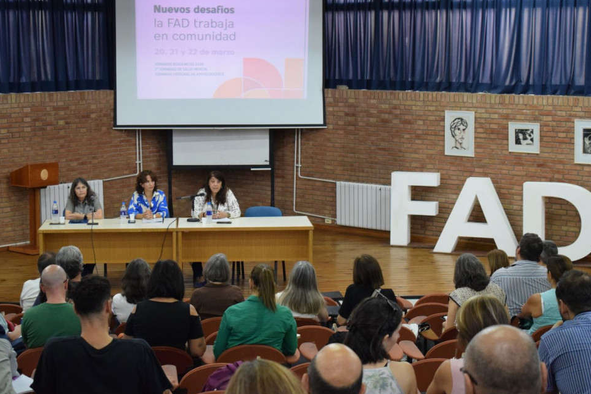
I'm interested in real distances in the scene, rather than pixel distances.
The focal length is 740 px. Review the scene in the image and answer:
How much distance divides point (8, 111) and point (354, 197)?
4.85 metres

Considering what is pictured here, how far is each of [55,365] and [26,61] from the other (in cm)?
754

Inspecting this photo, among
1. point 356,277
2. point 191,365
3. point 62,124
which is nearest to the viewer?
point 191,365

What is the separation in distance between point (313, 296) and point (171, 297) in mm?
1222

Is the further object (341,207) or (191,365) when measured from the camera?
(341,207)

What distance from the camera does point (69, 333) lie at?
13.8ft

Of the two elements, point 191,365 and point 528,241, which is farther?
point 528,241

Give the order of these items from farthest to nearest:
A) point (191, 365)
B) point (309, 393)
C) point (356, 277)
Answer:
point (356, 277), point (191, 365), point (309, 393)

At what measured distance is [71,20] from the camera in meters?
10.1

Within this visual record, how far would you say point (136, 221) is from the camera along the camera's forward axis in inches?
316

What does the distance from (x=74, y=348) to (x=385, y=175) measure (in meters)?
7.82

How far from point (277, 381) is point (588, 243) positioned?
774 cm

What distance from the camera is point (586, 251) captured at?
29.1 feet

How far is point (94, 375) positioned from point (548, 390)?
1.93 m

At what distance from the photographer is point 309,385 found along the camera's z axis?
2.38m

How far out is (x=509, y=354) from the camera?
203 cm

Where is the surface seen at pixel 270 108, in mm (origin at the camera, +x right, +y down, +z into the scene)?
(-361, -1258, 10607)

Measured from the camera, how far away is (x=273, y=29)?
1039cm

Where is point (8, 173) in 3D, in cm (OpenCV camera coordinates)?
(-375, -31, 967)

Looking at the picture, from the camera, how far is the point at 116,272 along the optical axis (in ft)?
29.1

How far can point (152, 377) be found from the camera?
10.5 feet

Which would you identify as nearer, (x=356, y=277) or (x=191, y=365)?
(x=191, y=365)

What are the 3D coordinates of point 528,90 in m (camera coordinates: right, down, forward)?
(2.94, -1.34, 9.44)
